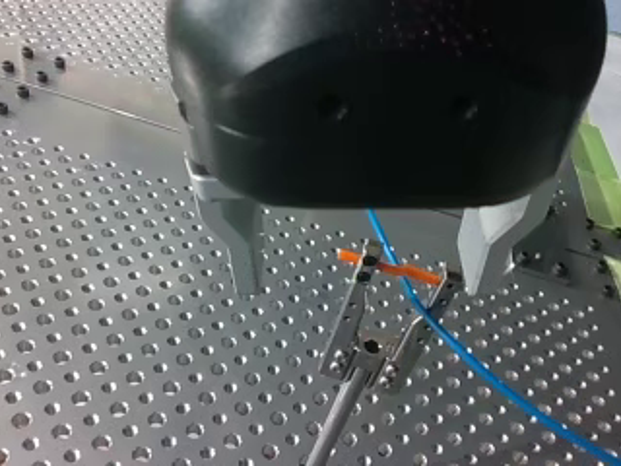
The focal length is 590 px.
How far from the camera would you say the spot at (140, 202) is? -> 42.3cm
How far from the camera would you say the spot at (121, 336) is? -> 33.6cm
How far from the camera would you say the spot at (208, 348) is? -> 34.4cm
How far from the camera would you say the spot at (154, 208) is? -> 42.1cm
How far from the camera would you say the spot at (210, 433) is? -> 30.3cm
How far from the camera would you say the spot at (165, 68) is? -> 57.6cm
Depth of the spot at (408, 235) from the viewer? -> 46.6cm
